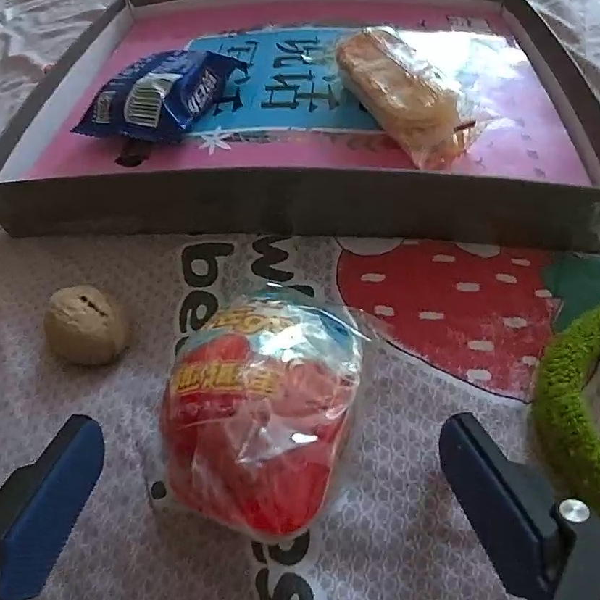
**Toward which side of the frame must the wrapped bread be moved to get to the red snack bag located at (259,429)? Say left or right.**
left

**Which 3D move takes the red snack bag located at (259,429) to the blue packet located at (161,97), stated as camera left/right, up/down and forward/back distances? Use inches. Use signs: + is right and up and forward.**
[-2.0, +4.9, +4.2]

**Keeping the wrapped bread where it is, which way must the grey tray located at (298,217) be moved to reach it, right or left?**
right

